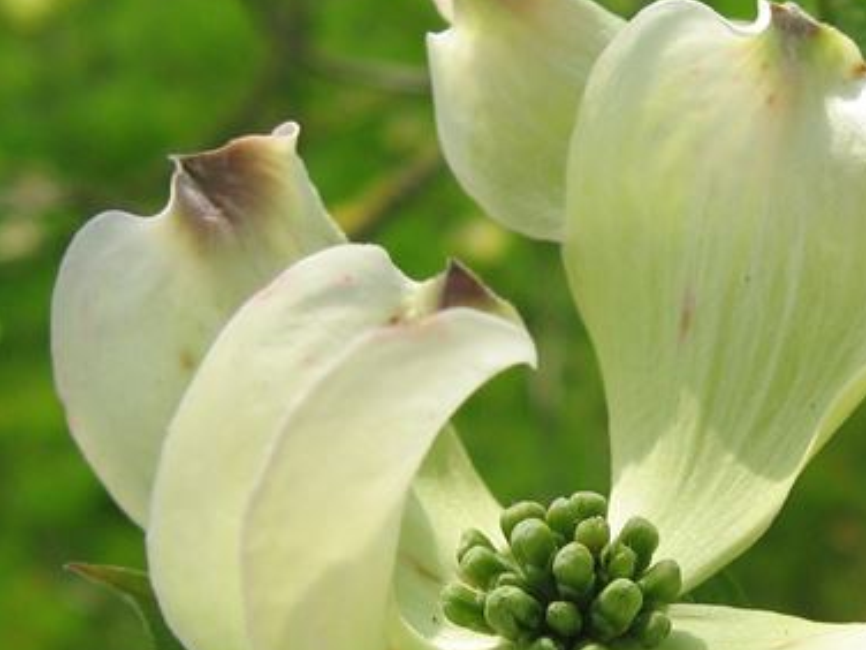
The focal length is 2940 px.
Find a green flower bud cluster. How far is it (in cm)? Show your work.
Pixel: (565, 586)
Edge pixels: (443, 588), (682, 591)
Apparent size = √((682 − 443)² + (591 − 588)²) = 239 px
True size ≈ 1.7 cm
Depth = focal length × true size / apparent size = 2940 × 1.7 / 239 = 20.9 cm
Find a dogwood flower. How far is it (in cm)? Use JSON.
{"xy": [570, 591], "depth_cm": 20.4}
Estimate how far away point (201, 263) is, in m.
0.198
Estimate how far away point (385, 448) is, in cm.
17.5
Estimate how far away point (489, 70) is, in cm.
20.6
